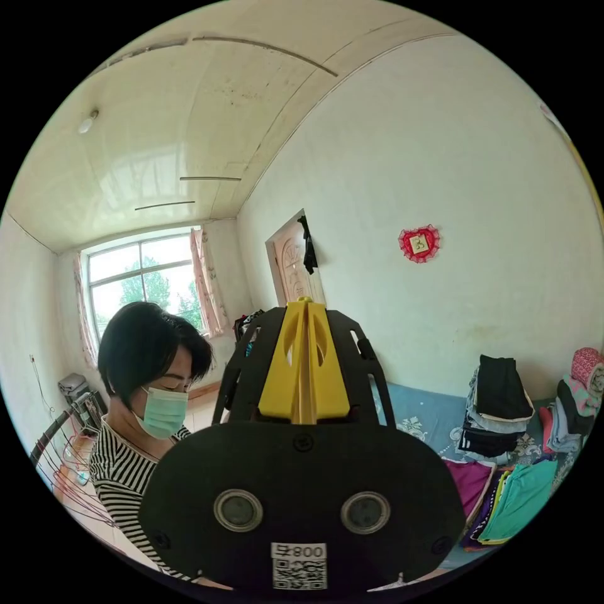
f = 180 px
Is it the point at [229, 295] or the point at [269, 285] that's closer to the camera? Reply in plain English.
The point at [269, 285], I think.
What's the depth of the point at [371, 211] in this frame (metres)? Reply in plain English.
Estimated at 1.32 meters.
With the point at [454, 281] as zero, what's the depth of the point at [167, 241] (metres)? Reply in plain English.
Around 2.34 meters deeper.
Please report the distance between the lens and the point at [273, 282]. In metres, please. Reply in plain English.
Somewhere near 3.00 meters.
